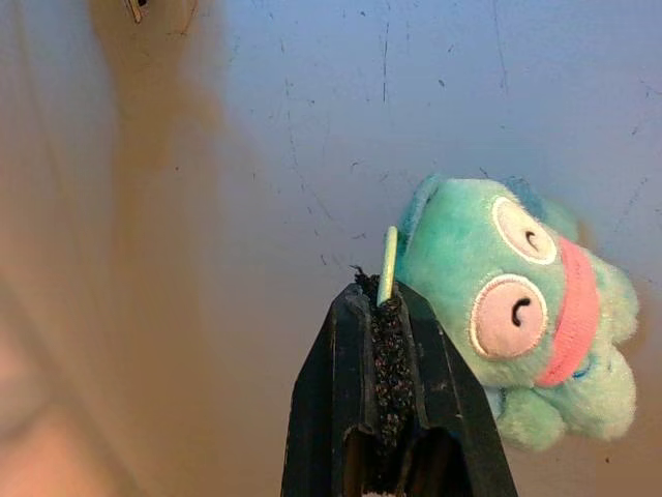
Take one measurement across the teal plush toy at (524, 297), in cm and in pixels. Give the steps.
Physical span ≈ 8.6 cm
Endpoints: (446, 180), (617, 436)
Span in the image = √((617 − 446)² + (436 − 180)²) = 308 px
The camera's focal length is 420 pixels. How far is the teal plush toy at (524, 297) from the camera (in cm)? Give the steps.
Depth = focal length × physical span / span in the image = 420 × 8.6 / 308 = 11.7 cm
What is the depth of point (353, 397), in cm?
7.1
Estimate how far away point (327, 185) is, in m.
0.21
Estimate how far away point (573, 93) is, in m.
0.14
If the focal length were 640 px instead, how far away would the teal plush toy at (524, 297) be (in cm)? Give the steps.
Depth = focal length × physical span / span in the image = 640 × 8.6 / 308 = 17.9 cm
